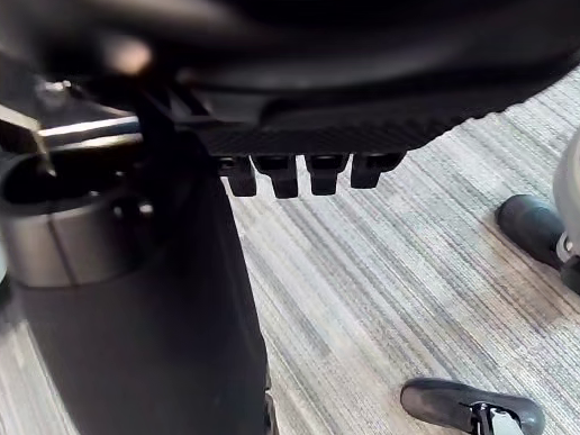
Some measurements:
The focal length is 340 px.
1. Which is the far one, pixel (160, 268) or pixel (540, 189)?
Looks like pixel (540, 189).
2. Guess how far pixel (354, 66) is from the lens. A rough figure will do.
Close to 5 centimeters.
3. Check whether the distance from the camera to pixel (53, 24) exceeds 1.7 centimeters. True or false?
True.
